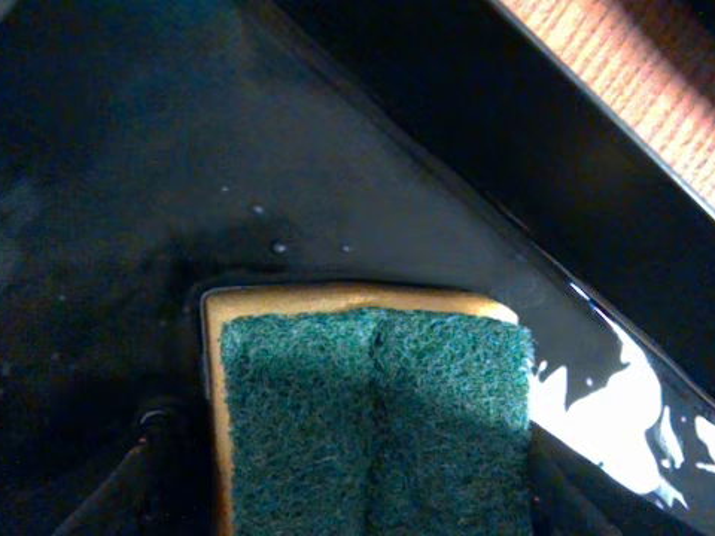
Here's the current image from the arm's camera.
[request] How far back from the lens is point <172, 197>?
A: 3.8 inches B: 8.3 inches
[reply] A
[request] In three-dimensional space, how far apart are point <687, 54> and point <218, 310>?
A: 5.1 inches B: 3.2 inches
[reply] A
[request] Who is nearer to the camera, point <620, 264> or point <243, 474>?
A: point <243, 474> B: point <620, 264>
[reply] A
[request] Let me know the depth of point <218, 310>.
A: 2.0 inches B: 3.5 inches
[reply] B
